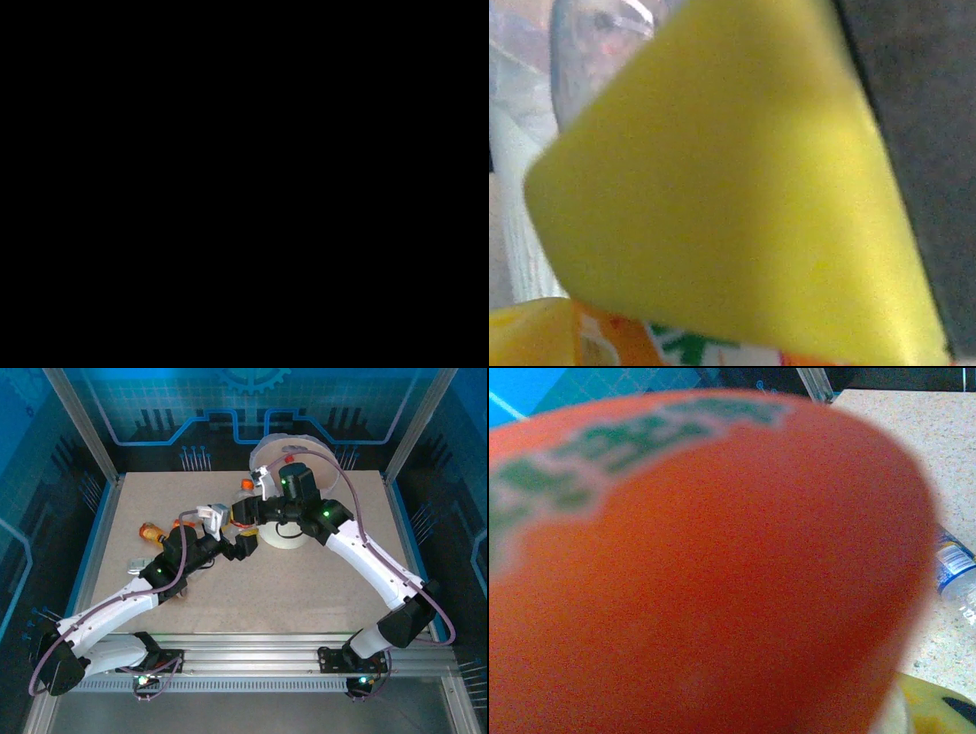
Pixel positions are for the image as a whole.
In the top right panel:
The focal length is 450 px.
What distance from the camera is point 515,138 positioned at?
0.247 metres

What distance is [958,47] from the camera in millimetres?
33

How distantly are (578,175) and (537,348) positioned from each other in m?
0.055

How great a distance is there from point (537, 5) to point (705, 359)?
349mm

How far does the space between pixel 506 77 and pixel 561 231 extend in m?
0.202

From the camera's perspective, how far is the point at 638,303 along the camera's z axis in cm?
4.7

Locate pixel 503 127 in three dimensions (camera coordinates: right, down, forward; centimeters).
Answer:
(-12.2, -3.0, 25.1)

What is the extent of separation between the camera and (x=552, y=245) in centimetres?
5.3

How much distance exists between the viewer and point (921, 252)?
34 millimetres

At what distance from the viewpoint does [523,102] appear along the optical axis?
0.732 ft

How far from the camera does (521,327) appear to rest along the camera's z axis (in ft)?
0.273

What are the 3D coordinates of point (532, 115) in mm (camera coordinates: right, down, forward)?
(-96, -33, 224)

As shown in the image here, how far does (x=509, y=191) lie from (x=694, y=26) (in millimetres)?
285

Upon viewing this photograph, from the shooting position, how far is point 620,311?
4.9 cm

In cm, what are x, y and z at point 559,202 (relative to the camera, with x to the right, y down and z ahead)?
(-1.8, 0.2, 5.0)

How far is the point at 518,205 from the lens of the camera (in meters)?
0.286

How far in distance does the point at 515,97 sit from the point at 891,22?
0.227 metres

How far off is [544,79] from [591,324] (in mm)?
173
